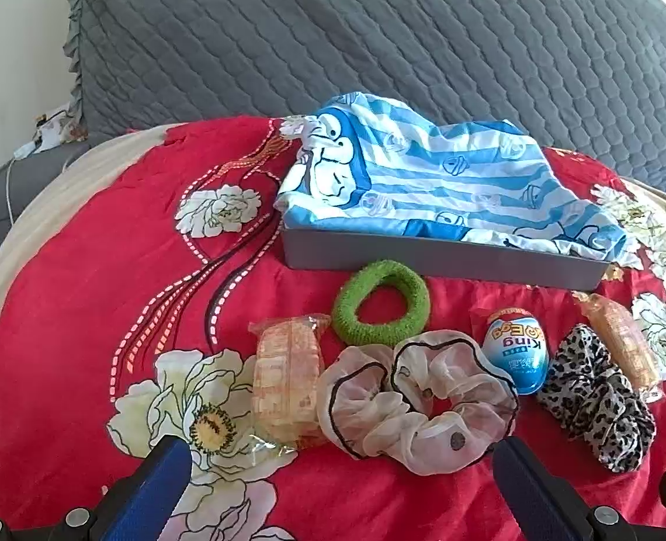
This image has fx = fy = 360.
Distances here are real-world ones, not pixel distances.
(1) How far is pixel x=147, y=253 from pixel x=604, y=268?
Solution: roughly 423 mm
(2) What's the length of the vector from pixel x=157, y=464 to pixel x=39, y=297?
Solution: My estimate is 274 mm.
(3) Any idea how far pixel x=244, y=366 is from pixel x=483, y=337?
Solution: Around 163 mm.
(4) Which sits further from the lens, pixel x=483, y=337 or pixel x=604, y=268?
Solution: Looks like pixel x=604, y=268.
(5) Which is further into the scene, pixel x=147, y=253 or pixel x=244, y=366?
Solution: Pixel x=147, y=253 lies farther out.
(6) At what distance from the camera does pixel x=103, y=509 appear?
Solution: It's 58 mm away.
